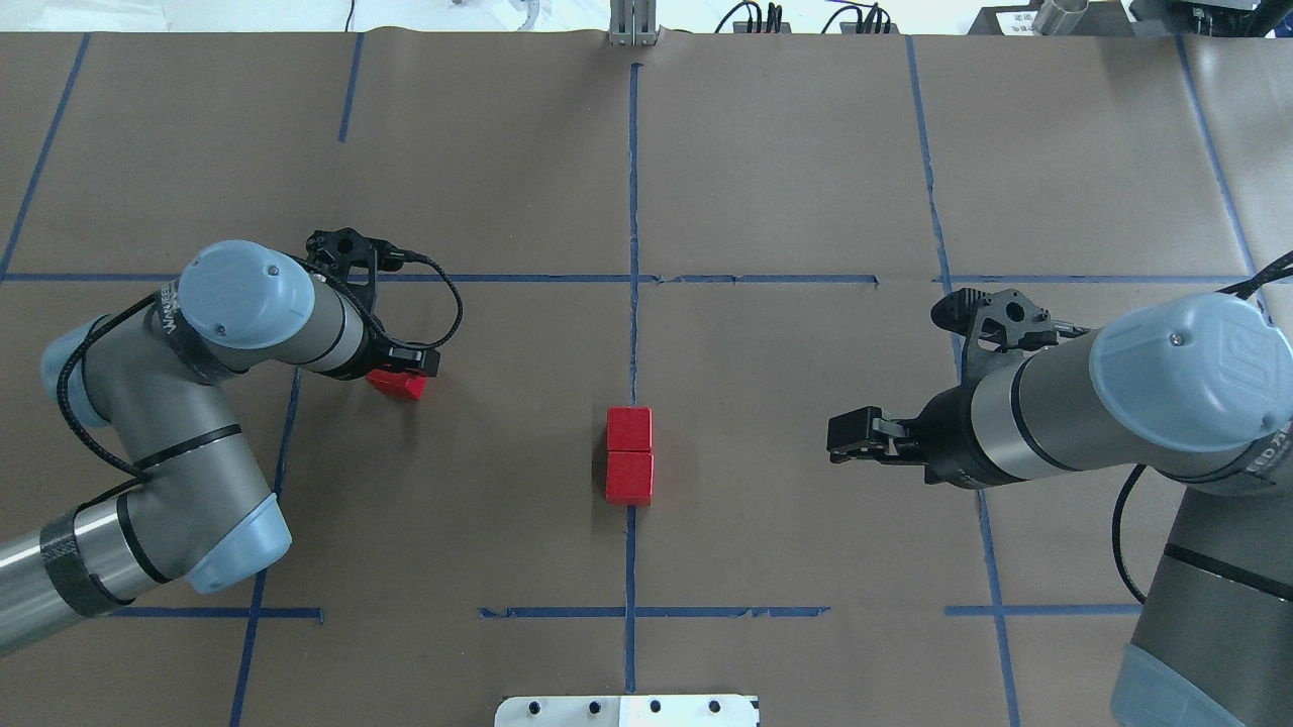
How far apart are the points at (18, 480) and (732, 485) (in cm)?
80.4
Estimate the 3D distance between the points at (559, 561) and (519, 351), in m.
0.255
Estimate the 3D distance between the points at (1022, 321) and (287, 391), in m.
0.778
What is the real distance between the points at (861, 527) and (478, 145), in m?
0.701
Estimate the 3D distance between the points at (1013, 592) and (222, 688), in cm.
83.9
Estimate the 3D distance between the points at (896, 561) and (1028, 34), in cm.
80.7
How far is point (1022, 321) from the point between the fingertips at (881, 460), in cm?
18.5
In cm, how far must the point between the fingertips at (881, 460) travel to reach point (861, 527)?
18.9
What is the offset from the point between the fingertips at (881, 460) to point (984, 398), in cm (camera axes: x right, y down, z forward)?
0.7, -6.5, -18.0
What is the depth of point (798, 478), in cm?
81.3
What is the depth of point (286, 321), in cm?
50.8
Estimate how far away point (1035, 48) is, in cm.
103.3
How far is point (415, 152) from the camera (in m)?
0.963
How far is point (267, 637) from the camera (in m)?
0.740
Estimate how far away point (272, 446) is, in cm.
81.8
